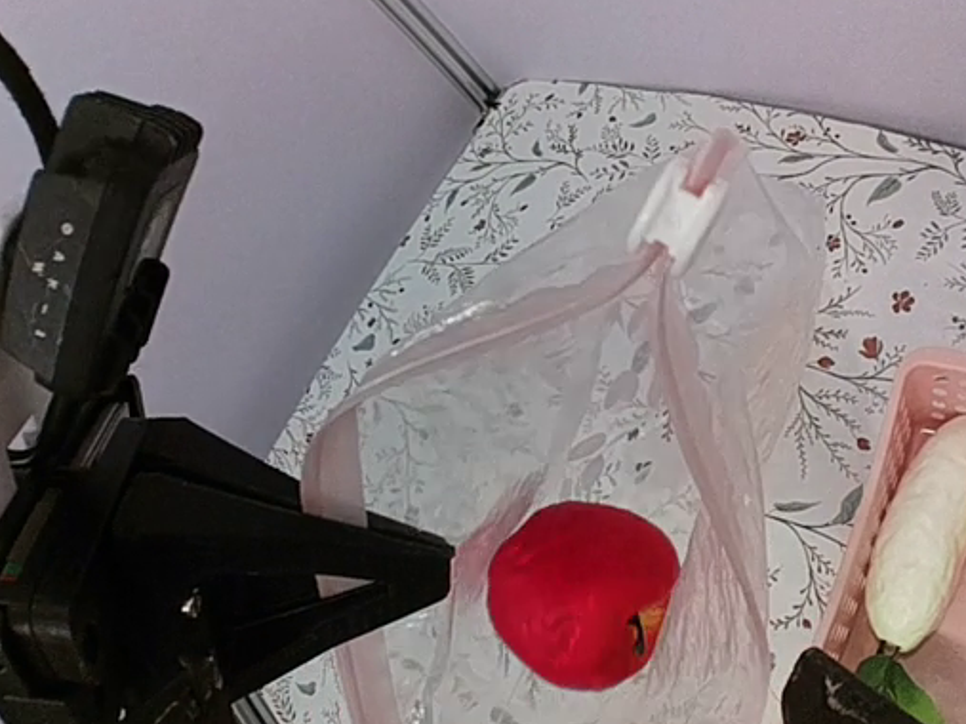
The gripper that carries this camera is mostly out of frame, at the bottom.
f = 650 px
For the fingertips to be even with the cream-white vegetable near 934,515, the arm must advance 14.7 centimetres.
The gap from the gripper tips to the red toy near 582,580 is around 12.7 centimetres.
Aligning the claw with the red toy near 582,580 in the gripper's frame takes 2.8 centimetres right and 7.1 centimetres down.
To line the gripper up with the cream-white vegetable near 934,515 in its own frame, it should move 21.5 centimetres right and 9.2 centimetres down.
